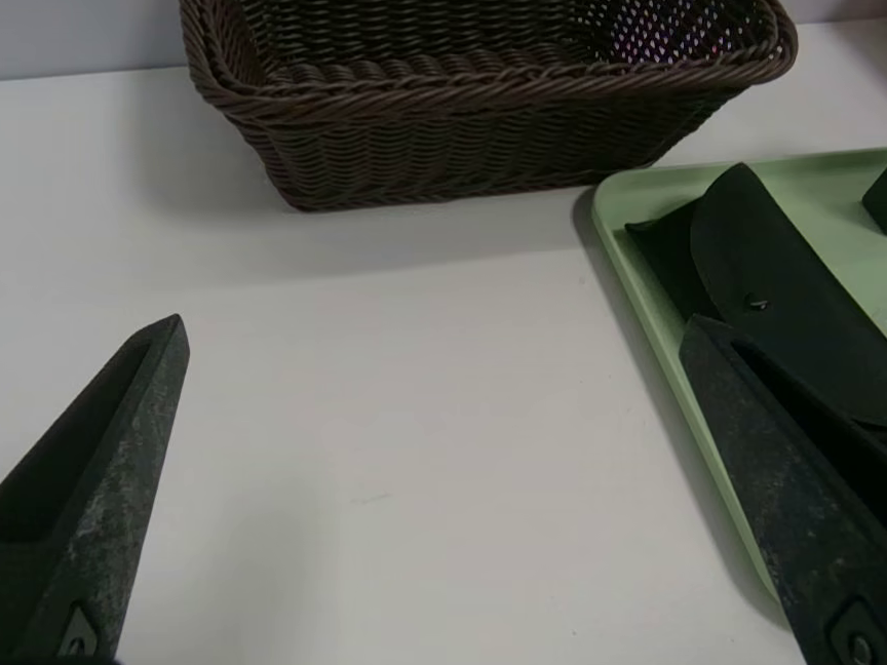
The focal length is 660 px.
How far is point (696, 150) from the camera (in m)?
0.423
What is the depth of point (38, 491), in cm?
7.9
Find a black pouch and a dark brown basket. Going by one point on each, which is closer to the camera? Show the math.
Black pouch: at (743, 274), depth ≈ 32.0 cm
Dark brown basket: at (406, 94), depth ≈ 28.7 cm
Depths: 28.7 < 32.0
Answer: dark brown basket
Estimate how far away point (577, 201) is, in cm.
39.2
